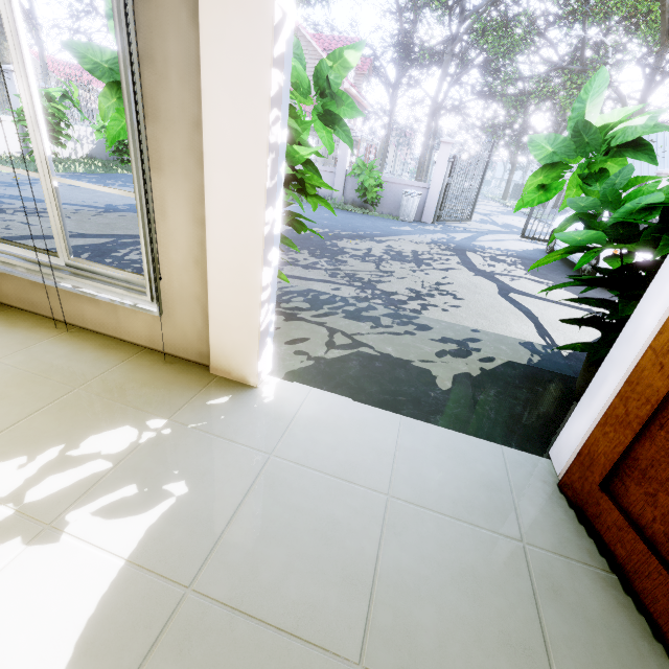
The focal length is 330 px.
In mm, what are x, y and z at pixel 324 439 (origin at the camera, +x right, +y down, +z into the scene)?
(-45, 477, 1520)

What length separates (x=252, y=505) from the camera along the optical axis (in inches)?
46.9

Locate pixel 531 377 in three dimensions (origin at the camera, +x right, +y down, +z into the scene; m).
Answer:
(1.35, 0.30, 2.30)

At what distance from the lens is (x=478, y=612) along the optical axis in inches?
39.2

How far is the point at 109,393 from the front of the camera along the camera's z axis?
1.58 metres

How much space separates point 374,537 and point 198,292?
52.8 inches

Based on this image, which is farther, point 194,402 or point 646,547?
point 194,402

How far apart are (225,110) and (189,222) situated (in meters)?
0.50

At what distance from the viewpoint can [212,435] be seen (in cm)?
145

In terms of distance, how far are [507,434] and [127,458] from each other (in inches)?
69.1

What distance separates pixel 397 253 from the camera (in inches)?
265

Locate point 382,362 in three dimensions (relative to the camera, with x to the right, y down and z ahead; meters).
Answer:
(0.31, 0.18, 2.20)

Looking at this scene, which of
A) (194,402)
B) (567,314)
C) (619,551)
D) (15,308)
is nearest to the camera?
(619,551)

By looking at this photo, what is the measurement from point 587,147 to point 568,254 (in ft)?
2.17

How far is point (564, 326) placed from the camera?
4.34 m

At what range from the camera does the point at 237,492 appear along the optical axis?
1.23m

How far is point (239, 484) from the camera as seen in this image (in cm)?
126

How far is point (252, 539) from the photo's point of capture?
1.09 meters

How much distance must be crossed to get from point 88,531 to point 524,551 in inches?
57.2

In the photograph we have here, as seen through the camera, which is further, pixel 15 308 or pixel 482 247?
pixel 482 247

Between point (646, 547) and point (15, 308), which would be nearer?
point (646, 547)

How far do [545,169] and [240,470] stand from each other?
8.39 ft

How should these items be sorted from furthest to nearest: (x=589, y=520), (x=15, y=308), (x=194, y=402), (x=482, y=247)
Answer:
(x=482, y=247) > (x=15, y=308) > (x=194, y=402) > (x=589, y=520)
